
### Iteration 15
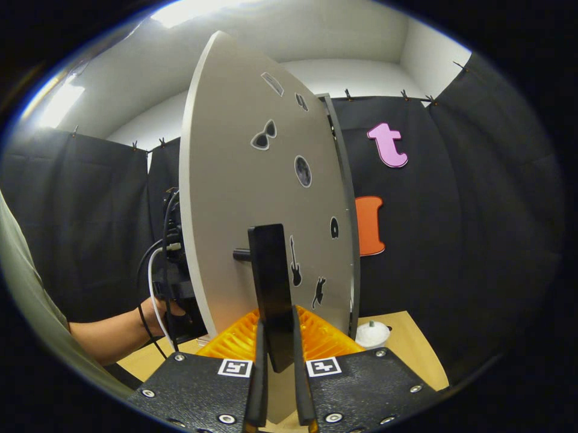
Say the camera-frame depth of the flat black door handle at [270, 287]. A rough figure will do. 0.11 metres.
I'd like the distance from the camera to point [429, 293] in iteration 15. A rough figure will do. 0.65 metres.
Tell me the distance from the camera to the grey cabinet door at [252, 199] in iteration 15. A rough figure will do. 0.15 metres.

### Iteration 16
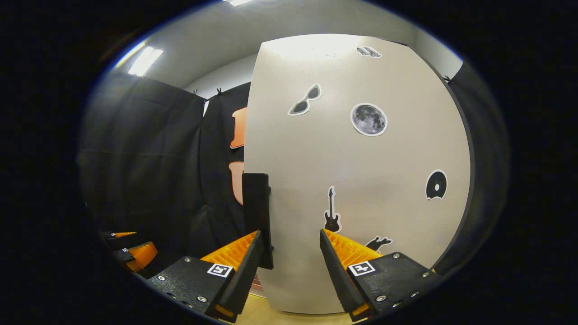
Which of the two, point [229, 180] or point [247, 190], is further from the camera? Point [229, 180].
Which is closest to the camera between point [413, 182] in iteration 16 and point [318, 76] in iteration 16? Point [413, 182] in iteration 16.
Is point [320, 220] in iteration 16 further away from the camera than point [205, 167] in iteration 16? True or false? False.
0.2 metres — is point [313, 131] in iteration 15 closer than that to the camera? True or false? False.
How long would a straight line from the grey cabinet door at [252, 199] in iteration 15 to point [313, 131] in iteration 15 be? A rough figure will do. 0.23 metres.
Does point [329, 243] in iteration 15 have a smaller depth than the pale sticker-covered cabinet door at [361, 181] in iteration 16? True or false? False.
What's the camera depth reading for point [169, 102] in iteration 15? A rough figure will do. 1.29 metres.
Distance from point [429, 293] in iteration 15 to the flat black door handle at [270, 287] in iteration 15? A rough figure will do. 0.94 metres.
